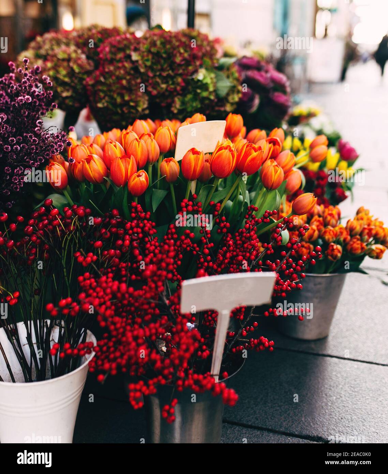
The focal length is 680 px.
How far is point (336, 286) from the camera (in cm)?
193.9
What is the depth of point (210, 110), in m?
2.211
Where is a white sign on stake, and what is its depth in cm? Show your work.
Pixel: (226, 301)
Endpoints: (181, 312), (271, 271)
Size in the image = √((271 − 181)² + (312 − 271)²) = 99 px
Physical size ≈ 17.7 cm
Distance from the camera = focal length × physical size ÷ size in the image = 680 × 17.7 ÷ 99 = 121.6 cm
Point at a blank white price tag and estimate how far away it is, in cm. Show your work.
Pixel: (199, 137)
Endpoints: (175, 147), (225, 126)
Size in the image = √((225 − 175)² + (147 − 126)²) = 54 px
Physical size ≈ 12.0 cm
Distance from the camera = focal length × physical size ÷ size in the image = 680 × 12.0 ÷ 54 = 151.1 cm
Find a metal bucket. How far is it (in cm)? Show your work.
Pixel: (187, 416)
Endpoints: (147, 419), (221, 414)
Size in the image = √((221 − 147)² + (419 − 414)²) = 74 px
Physical size ≈ 15.7 cm
Distance from the camera = focal length × physical size ÷ size in the image = 680 × 15.7 ÷ 74 = 144.3 cm
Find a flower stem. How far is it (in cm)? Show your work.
Pixel: (272, 224)
Endpoints: (257, 234), (292, 212)
Size in the image = √((292 − 257)² + (234 − 212)²) = 41 px
Physical size ≈ 9.2 cm
Distance from the camera = focal length × physical size ÷ size in the image = 680 × 9.2 ÷ 41 = 152.6 cm
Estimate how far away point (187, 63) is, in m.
2.099
